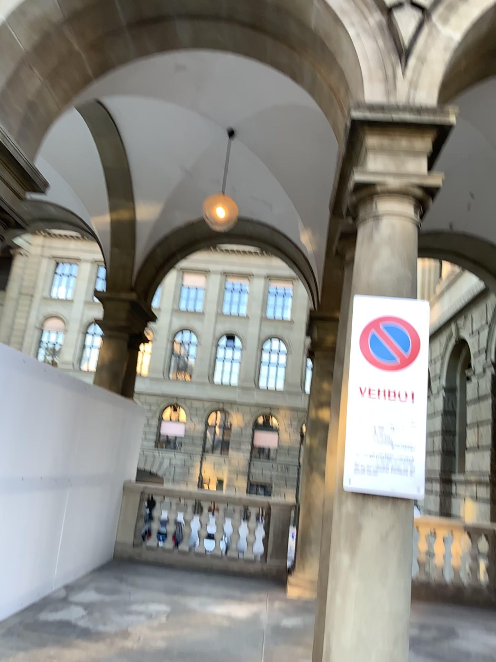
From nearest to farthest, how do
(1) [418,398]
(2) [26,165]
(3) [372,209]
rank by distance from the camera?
(1) [418,398] → (3) [372,209] → (2) [26,165]

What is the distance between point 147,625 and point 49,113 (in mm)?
4364

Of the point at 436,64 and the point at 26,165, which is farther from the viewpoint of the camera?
the point at 26,165

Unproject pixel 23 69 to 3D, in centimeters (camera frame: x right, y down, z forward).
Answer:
(-162, -184, 398)

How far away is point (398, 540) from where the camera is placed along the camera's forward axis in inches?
104

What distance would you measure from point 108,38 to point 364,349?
3.33 m

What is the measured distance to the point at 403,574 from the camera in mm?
2627

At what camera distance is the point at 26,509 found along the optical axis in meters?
4.61

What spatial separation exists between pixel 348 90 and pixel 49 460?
392cm

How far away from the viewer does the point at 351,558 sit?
2.72m

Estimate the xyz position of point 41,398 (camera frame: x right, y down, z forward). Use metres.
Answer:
(-1.77, 0.64, 4.74)

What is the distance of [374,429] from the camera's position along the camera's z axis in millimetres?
2812

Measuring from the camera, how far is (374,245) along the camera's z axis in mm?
3158

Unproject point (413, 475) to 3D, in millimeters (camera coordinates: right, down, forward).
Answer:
(829, 756, 2742)

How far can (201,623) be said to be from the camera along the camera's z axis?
196 inches

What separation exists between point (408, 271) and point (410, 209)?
0.37 m

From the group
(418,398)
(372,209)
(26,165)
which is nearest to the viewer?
(418,398)

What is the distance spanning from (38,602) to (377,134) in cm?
468

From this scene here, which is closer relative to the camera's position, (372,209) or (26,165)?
(372,209)

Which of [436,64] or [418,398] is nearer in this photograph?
[418,398]

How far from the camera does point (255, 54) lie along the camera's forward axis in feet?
14.4

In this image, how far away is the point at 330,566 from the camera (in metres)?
2.80

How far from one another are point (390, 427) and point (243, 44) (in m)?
3.18
